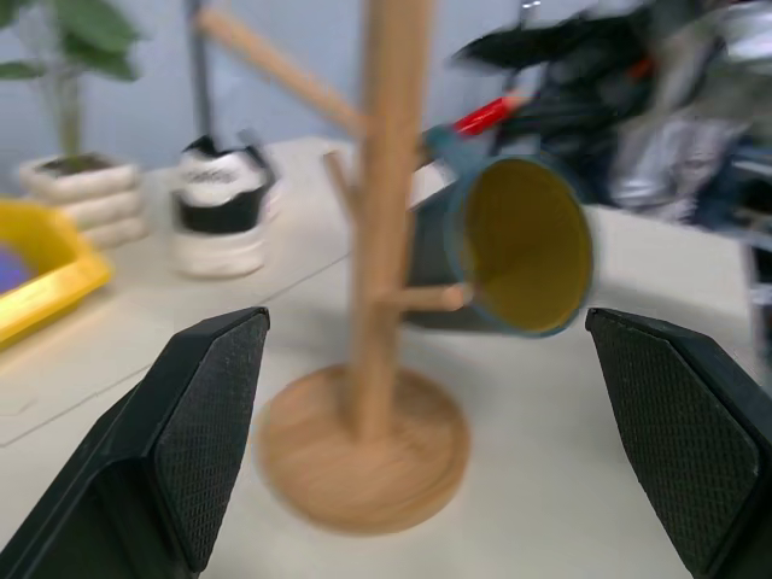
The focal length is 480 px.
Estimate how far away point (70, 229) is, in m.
0.387
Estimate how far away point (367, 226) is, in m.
0.211
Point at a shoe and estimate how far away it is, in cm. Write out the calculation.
Pixel: (221, 198)
Edge pixels: (212, 277), (229, 151)
Apparent span = sqrt((229 - 212)^2 + (277 - 151)^2) = 127 px
True span ≈ 11.4 cm
Depth = focal length * true span / apparent span = 480 * 11.4 / 127 = 43.1 cm
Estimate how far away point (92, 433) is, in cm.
6.1
